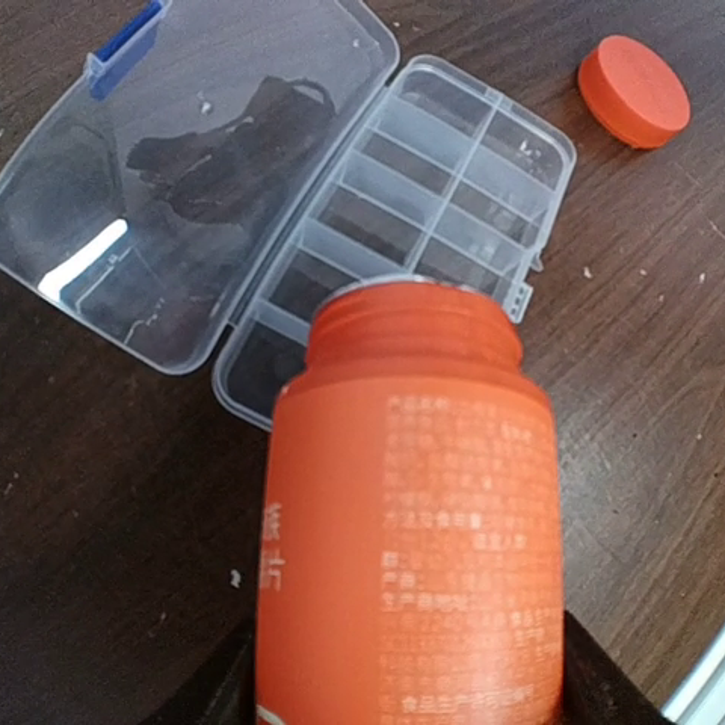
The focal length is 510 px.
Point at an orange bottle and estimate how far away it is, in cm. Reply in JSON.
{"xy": [410, 512], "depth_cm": 6.4}
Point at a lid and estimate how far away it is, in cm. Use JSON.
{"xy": [192, 165], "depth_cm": 13.7}
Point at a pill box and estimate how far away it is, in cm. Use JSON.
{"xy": [547, 151], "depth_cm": 15.6}
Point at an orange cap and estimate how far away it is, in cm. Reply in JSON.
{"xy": [635, 89], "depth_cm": 17.1}
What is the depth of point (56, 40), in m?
0.13
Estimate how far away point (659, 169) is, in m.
0.19
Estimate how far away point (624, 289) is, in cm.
17.4
